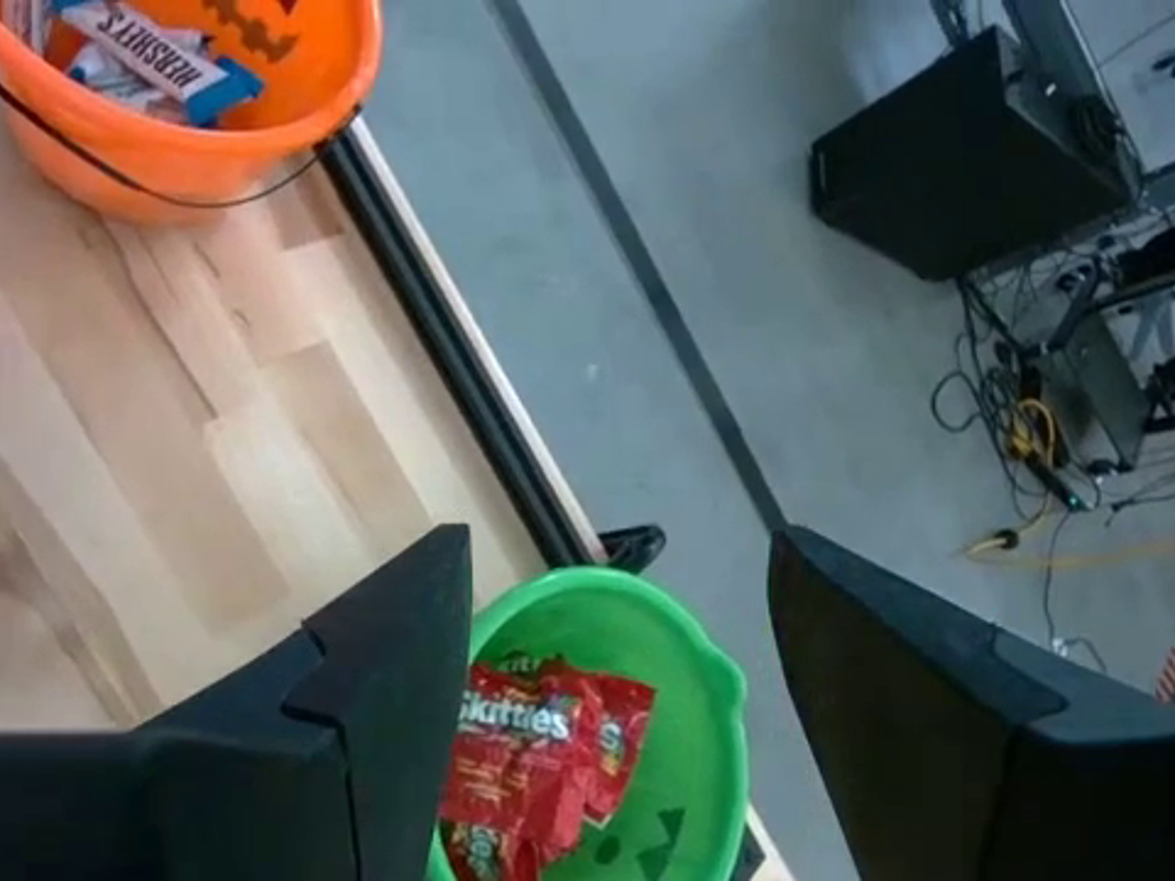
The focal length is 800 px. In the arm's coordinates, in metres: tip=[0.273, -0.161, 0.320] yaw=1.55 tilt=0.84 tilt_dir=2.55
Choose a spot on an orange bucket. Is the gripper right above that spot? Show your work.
Orange bucket: pixel (148, 170)
Where the gripper would land: (227, 657)
Error right in the image: about -0.072 m
Error up in the image: about 0.182 m
Image right, in the arm's axes = (cos(yaw), sin(yaw)) = (cos(1.55), sin(1.55)) = (0.021, 1.000)
Image up, in the arm's axes = (-sin(yaw), cos(yaw)) = (-1.000, 0.021)
Move = error right * image right + error up * image up = -0.072 * (0.021, 1.000) + 0.182 * (-1.000, 0.021) = (-0.184, -0.068) m
Goal = tip + move = (0.273, -0.161) + (-0.184, -0.068) = (0.089, -0.229) m
Distance to move = sqrt((-0.184)^2 + (-0.068)^2) = 0.196 m
Lined up (within 0.02 m)? 0.196 >= 0.02, so no
